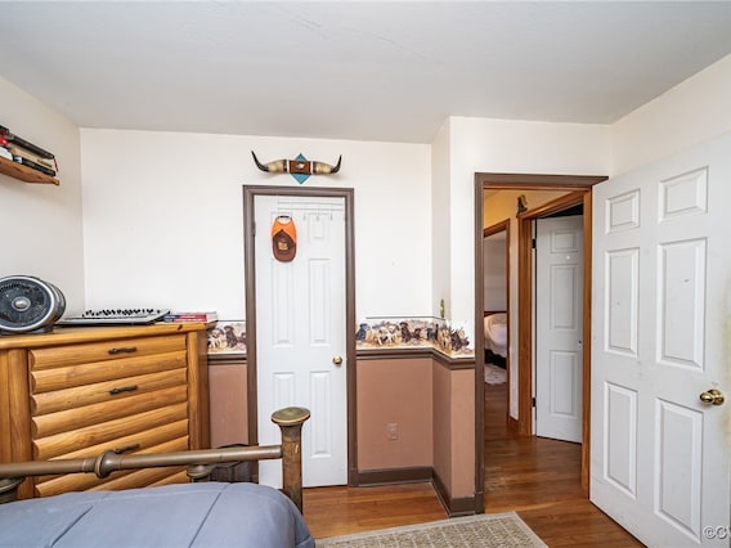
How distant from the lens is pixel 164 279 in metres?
2.27

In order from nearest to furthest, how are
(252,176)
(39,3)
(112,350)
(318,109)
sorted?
(39,3) < (112,350) < (318,109) < (252,176)

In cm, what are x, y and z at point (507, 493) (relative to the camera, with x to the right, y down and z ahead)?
(96, 148, 228)

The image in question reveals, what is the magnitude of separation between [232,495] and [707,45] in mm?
2528

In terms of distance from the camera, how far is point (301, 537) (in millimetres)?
1219

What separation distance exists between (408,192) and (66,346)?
2.08 metres

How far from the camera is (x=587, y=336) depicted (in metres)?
2.21

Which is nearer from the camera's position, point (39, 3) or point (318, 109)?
point (39, 3)

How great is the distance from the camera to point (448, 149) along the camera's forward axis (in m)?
2.10

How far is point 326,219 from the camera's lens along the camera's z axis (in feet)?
7.88

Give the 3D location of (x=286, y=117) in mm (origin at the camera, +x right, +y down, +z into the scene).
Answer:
(-477, -947, 2065)

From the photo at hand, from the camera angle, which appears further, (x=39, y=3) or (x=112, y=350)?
(x=112, y=350)

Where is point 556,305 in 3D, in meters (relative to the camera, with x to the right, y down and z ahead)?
(1.73, 0.28, 3.03)

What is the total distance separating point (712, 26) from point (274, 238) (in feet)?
7.62

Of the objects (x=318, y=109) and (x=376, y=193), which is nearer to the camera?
(x=318, y=109)

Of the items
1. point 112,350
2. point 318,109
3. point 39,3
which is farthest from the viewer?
point 318,109

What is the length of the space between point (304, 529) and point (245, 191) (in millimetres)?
1929

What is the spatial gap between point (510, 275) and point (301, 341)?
2.17m

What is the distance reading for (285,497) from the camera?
3.90 ft

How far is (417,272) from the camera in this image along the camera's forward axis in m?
2.46

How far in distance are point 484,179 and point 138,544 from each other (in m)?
2.20

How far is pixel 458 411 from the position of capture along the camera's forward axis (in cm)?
208

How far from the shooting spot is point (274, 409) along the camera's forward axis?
240cm
